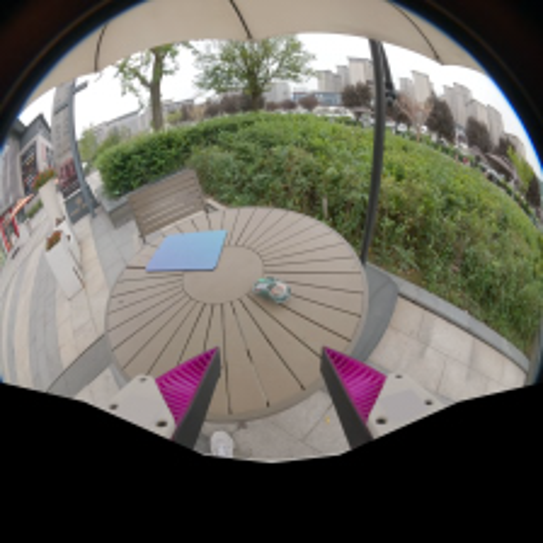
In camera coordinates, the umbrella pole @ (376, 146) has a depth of 74 cm.
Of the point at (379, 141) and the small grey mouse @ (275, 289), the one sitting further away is the point at (379, 141).
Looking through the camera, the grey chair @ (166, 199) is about 116 cm away.
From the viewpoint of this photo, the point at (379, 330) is 119 cm away.
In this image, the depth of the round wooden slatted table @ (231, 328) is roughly 47 cm.
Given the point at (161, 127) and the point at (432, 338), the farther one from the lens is the point at (161, 127).
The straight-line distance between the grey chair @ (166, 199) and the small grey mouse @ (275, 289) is 103 cm.
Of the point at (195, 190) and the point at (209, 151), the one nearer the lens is the point at (195, 190).
